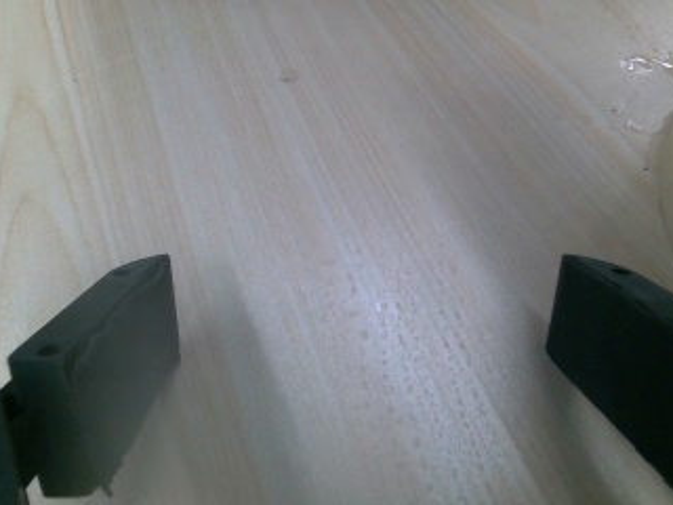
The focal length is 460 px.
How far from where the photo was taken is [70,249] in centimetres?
11.2

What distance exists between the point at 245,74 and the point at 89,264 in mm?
75

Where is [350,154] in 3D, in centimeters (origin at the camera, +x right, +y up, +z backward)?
(0.4, 2.7, -12.8)

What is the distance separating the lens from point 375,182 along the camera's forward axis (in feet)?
0.407

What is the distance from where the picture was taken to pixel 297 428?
94 mm

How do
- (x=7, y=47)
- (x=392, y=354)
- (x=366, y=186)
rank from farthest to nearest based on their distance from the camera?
1. (x=7, y=47)
2. (x=366, y=186)
3. (x=392, y=354)

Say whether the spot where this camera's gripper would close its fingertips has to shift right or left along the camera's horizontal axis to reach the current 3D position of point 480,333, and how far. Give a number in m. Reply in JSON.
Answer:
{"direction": "right", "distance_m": 0.027}

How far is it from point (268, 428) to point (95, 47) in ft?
0.443

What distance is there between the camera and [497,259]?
0.373 ft

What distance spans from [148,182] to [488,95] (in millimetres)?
103

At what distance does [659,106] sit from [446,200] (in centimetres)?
7.7

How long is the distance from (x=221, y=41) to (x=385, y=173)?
7.6cm

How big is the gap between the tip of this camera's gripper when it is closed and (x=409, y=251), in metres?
0.014

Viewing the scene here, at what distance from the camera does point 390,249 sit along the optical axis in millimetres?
114

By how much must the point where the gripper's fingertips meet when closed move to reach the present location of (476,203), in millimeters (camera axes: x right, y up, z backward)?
(31, 19, -9)

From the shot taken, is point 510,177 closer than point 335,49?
Yes

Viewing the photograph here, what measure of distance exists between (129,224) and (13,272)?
29 mm

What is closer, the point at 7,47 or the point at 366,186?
the point at 366,186

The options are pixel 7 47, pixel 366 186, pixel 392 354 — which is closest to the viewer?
pixel 392 354

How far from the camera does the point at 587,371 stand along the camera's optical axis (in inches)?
3.16

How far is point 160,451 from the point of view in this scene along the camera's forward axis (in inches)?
3.58

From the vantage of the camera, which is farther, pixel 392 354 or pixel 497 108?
pixel 497 108

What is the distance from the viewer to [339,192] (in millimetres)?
122

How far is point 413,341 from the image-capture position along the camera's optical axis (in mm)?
103

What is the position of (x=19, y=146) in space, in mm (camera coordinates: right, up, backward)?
(-91, 30, -128)

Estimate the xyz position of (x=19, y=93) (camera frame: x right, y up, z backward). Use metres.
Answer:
(-0.098, 0.049, -0.138)

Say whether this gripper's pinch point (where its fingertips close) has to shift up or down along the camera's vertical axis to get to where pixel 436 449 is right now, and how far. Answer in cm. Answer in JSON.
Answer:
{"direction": "down", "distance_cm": 3.3}
